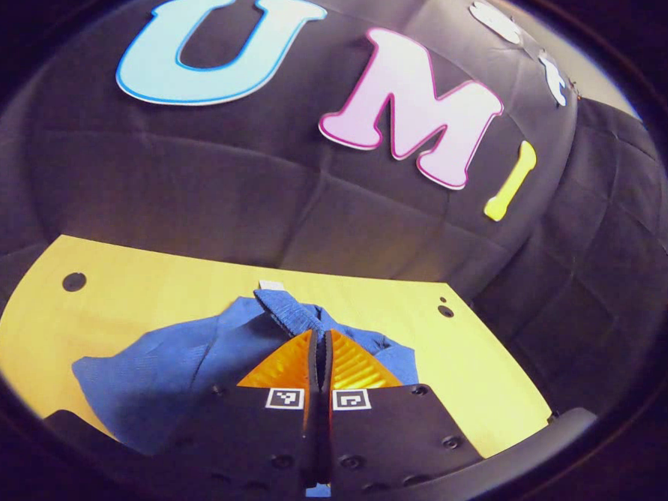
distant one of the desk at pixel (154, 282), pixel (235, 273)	pixel (235, 273)
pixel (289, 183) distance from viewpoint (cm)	39
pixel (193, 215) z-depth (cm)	38
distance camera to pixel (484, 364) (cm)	40
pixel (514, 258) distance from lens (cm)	76
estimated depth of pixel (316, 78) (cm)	28
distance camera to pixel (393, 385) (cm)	8
